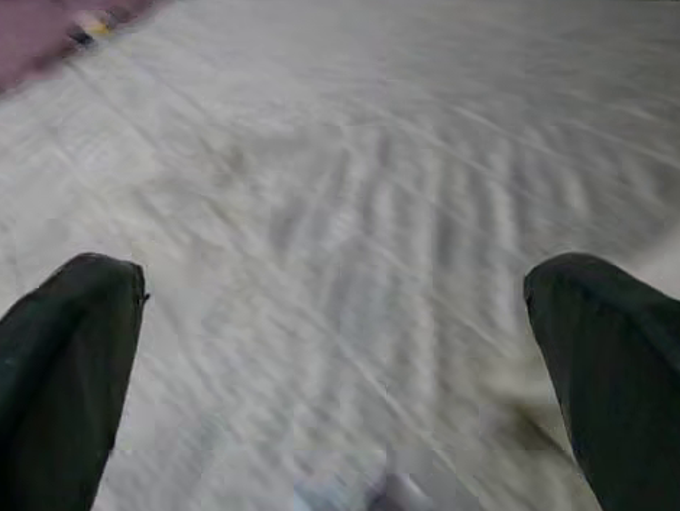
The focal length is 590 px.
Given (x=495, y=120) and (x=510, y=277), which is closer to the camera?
(x=510, y=277)

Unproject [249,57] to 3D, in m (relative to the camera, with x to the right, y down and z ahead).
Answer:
(-0.144, -0.315, 0.914)

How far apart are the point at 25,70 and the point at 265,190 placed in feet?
1.68

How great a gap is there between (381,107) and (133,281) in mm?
706

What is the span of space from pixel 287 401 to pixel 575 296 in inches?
12.57

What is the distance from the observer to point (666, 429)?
2.82 inches

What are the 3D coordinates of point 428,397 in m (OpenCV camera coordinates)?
(0.058, 0.093, 0.396)

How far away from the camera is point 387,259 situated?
1.683 feet

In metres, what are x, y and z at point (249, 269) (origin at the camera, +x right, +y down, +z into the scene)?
(-0.078, 0.012, 0.498)

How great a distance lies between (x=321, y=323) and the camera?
448mm

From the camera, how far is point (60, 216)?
1.839 feet

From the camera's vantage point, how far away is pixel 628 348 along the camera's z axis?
3.07 inches

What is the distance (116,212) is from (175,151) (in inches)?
5.15

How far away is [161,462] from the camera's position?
0.35 metres

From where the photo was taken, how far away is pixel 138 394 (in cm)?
38.9

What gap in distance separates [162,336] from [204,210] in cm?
17.5

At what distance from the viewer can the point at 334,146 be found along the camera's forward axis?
681 millimetres

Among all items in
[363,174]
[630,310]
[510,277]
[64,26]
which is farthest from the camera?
[64,26]

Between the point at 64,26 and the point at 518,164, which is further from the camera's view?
the point at 64,26

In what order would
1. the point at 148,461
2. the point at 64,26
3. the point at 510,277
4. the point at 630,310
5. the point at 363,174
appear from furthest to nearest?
1. the point at 64,26
2. the point at 363,174
3. the point at 510,277
4. the point at 148,461
5. the point at 630,310

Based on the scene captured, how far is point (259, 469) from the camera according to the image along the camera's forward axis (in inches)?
13.76

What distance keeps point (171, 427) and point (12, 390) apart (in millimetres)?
334
